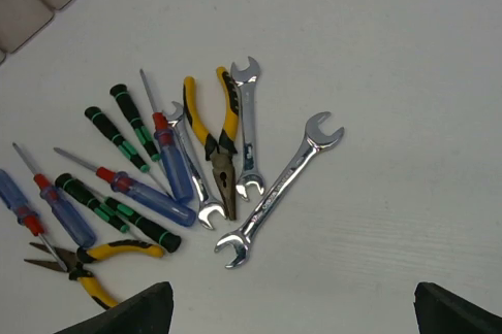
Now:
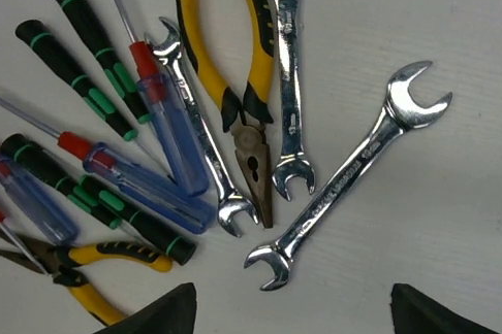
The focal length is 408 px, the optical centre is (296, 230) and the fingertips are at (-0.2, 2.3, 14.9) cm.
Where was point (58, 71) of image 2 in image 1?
[105, 132]
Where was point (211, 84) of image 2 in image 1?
[199, 131]
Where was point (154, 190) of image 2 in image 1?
[156, 200]
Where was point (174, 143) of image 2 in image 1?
[173, 168]
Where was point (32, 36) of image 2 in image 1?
[93, 114]
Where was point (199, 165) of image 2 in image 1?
[188, 183]
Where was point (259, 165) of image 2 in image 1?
[227, 177]
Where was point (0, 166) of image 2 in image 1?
[52, 192]
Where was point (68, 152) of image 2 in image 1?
[101, 178]
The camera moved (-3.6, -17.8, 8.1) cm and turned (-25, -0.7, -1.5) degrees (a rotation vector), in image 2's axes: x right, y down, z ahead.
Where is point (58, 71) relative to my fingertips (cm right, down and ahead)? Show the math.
Same point in image 1: (105, 132)
Lens distortion: small
With the camera's turn undone = (105, 132) rotated by (25, 0.7, 1.5) degrees = (71, -100)
Shift in y = -100 − 71 = -171 px
Pixels from centre = -100 − 230 = -330 px
Depth = (focal length × move down − pixels from centre × move ahead) / shift = (408 × (-17.8) − (-330) × 8.1) / (-171) = (-7262.4 − (-2673)) / (-171) = -4589.4 / (-171) = 26.8 cm
Right of the camera ≈ -15.9 cm
Down from the camera ≈ -10.6 cm
From the fingertips = (right, down, depth) − fingertips = (-15.9, -10.6, 26.8) − (-0.2, 2.3, 14.9) = (-15.7, -12.9, 11.9) cm
Is that point where the fingertips would close? no
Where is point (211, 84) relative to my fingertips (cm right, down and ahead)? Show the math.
Same point in image 1: (199, 131)
Lens distortion: small
With the camera's turn undone = (199, 131) rotated by (25, 0.7, 1.5) degrees = (187, -99)
Shift in y = -99 − 84 = -183 px
Pixels from centre = -99 − 230 = -329 px
Depth = (focal length × move down − pixels from centre × move ahead) / shift = (408 × (-17.8) − (-329) × 8.1) / (-183) = (-7262.4 − (-2664.9)) / (-183) = -4597.5 / (-183) = 25.1 cm
Right of the camera = (x − centre x) × depth / focal length = (211 − 296) × 25.1 / 408 = -5.2 cm
Down from the camera = (y − centre y) × depth / focal length = (84 − 230) × 25.1 / 408 = -9.0 cm
From the fingertips = (right, down, depth) − fingertips = (-5.2, -9.0, 25.1) − (-0.2, 2.3, 14.9) = (-5.0, -11.3, 10.2) cm
Is that point where the fingertips would close? no
